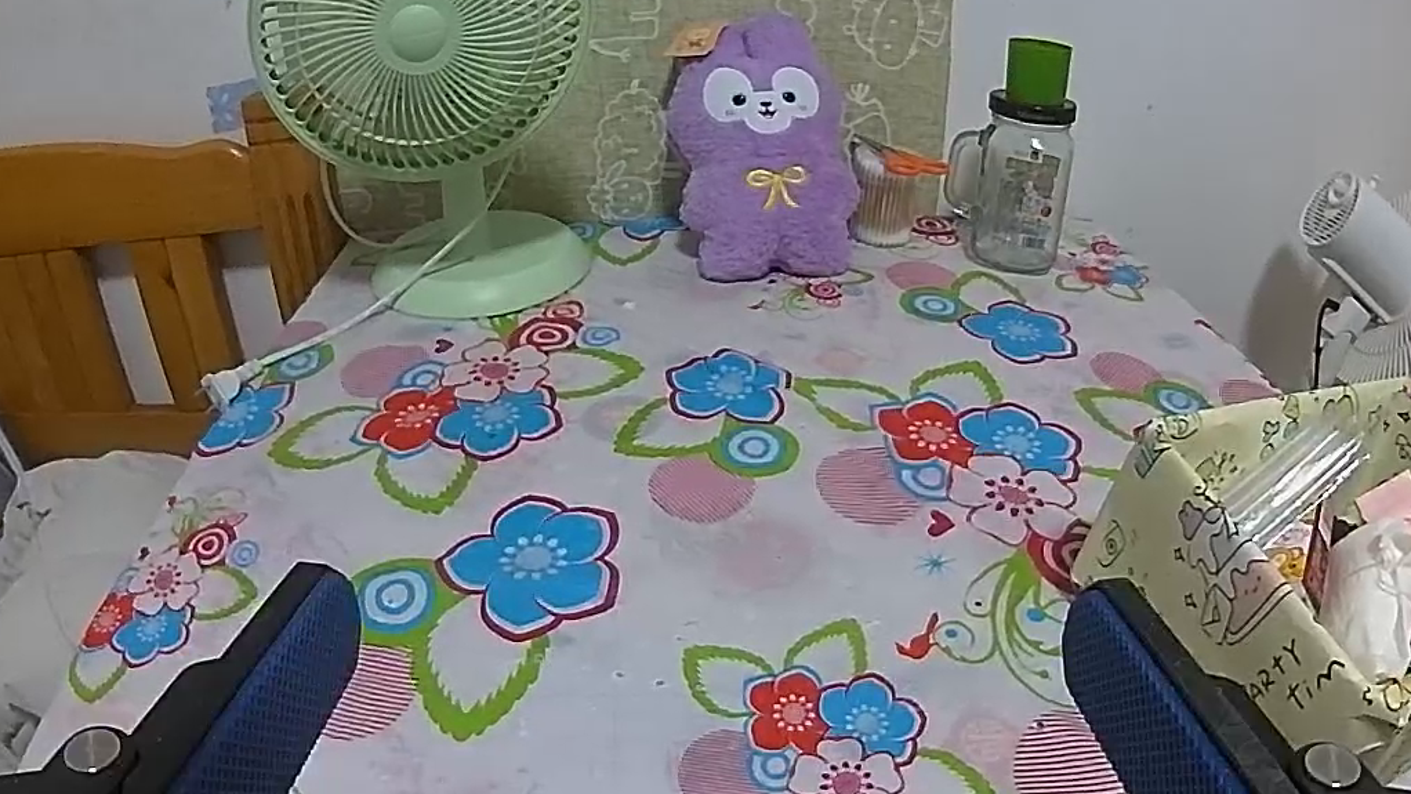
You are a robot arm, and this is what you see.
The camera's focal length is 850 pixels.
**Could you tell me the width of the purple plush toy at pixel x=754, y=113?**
0.122m

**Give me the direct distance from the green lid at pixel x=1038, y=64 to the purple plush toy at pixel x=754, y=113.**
0.226m

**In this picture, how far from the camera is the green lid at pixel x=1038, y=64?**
0.598m

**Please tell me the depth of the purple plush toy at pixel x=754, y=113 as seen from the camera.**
0.633m

